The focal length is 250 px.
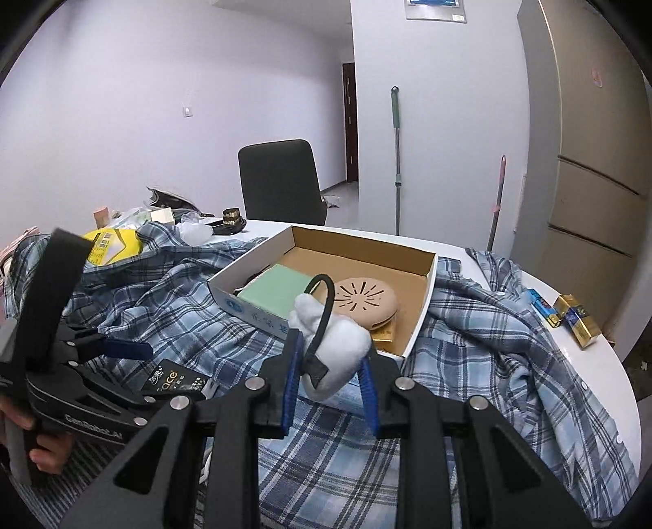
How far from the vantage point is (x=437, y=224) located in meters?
1.295

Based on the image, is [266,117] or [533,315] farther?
[266,117]

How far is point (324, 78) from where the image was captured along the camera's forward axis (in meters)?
2.851

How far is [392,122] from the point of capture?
1136 millimetres

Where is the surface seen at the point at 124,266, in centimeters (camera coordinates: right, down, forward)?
(-29.6, -0.8, 28.3)

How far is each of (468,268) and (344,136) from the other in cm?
409.0

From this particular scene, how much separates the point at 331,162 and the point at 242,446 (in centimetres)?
395.5

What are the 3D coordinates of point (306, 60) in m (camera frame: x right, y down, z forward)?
(-0.240, -2.761, 2.383)

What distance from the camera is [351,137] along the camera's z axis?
3.731 m

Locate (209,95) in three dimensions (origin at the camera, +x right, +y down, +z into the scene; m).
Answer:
(-0.952, -1.468, 1.527)

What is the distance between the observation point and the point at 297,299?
0.424 feet

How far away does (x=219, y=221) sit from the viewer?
23.18 inches

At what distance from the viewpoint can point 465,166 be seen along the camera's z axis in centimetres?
106.4

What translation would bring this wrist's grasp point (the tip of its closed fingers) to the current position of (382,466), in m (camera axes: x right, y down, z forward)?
(0.040, 0.105, 0.008)

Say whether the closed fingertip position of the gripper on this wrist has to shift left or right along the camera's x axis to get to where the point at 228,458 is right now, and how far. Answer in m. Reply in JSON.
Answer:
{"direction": "left", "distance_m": 0.025}

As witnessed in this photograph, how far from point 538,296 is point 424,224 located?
113.6cm

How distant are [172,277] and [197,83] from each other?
200.3 cm

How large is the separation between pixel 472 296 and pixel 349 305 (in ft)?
0.500

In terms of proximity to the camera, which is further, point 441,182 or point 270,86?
point 270,86

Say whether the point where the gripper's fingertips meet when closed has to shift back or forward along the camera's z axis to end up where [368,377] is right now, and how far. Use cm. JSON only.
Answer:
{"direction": "back", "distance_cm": 4.1}

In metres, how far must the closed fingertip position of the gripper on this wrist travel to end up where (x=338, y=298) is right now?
0.128

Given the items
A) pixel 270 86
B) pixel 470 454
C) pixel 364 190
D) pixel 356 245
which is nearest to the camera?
pixel 470 454

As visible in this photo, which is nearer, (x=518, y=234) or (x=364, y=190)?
(x=518, y=234)

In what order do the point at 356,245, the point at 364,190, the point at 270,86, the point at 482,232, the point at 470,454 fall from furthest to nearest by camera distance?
the point at 270,86 → the point at 364,190 → the point at 482,232 → the point at 356,245 → the point at 470,454

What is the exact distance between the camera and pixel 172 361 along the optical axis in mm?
201

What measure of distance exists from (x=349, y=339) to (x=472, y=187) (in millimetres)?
1342

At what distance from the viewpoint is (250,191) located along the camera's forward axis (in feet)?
3.732
